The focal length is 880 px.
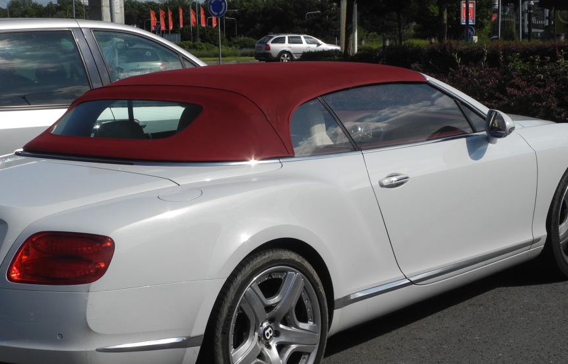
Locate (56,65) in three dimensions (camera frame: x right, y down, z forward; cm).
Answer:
(-166, -85, 643)

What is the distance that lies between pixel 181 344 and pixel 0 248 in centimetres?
74

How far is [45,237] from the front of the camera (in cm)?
314

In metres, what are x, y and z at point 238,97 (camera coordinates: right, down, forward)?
(-0.21, -0.38, 4.00)

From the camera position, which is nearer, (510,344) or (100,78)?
(510,344)

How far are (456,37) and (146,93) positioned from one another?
140 ft

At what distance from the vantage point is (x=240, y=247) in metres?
3.40

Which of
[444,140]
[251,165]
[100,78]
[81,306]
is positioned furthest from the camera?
[100,78]

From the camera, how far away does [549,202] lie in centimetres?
527

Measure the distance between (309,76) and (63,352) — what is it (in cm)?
191

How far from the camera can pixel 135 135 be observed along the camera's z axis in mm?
4083

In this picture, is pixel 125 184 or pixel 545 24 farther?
pixel 545 24

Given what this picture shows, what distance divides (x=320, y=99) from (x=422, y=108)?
0.75 meters

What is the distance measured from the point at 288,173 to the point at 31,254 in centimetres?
119

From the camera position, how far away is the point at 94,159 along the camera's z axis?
3.99 m

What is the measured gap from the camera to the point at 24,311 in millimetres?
3098

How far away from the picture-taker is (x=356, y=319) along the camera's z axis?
4076mm

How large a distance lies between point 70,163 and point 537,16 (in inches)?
2041

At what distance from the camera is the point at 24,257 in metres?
3.14

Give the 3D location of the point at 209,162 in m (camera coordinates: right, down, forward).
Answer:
(-0.32, -0.08, 3.79)

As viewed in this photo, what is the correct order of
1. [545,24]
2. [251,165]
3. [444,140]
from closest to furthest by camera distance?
[251,165] < [444,140] < [545,24]

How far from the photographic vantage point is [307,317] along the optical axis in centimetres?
377

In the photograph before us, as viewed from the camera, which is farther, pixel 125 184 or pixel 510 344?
pixel 510 344
